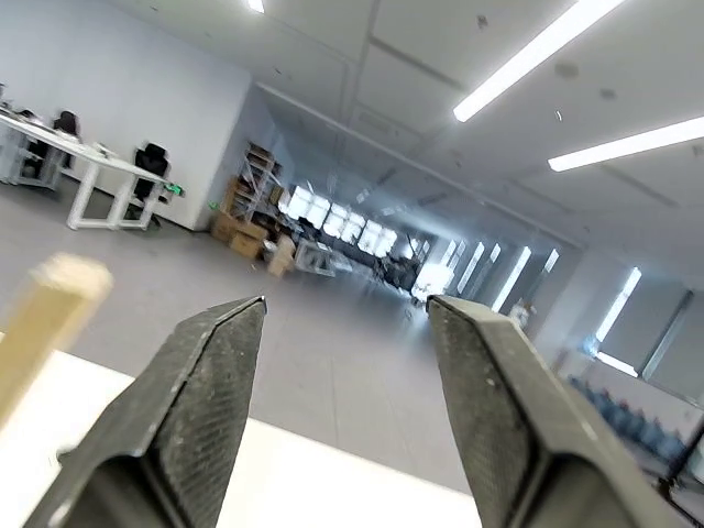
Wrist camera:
Input: Can you tell me which is farther away, the surface at (75, 427) or the surface at (200, 393)? Tell me briefly.
Output: The farther one is the surface at (75, 427).
Input: What's the camera depth reading for the surface at (334, 509), in cm? Tell me briefly.
Output: Depth: 37.8 centimetres.
Input: Camera-to-surface at (576, 491) range, in cm? Tell me briefly.
Output: Around 4.8 centimetres.
Input: Along the viewing direction, how far away is the surface at (211, 466), in cm? Tell me briefly.
Output: I'd estimate 6.7 centimetres.
